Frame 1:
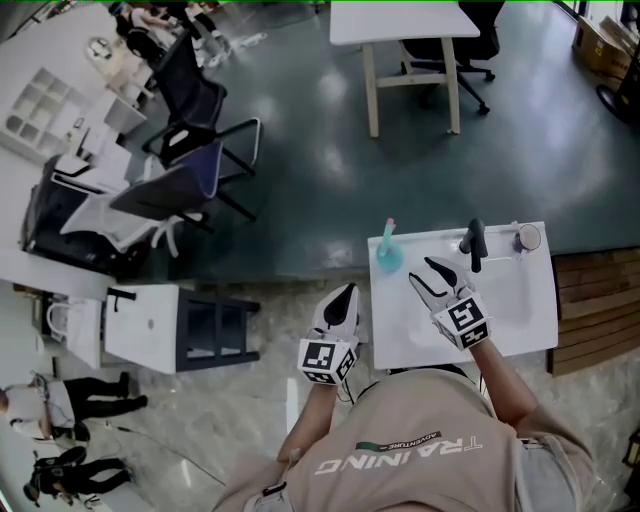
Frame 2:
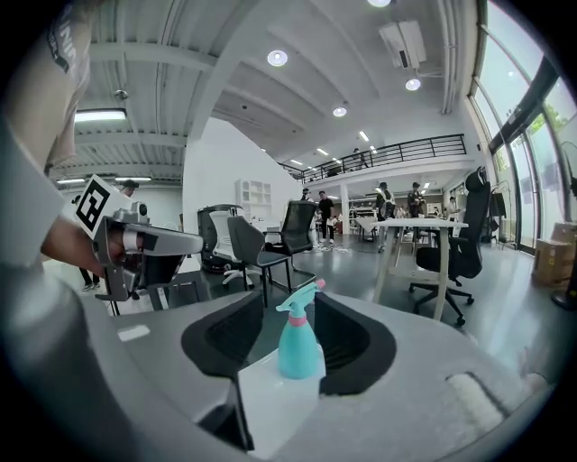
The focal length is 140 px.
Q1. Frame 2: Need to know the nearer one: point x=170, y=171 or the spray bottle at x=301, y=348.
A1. It's the spray bottle at x=301, y=348.

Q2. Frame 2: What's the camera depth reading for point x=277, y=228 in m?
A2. The camera is 3.79 m from point x=277, y=228.

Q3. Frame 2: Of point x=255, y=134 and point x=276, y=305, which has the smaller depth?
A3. Point x=276, y=305 is nearer.

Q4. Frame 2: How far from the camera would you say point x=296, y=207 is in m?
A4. About 1.37 m.

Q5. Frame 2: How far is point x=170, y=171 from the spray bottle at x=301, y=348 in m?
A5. I'd say 5.02 m.

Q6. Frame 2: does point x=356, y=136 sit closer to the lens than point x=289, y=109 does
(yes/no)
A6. No.

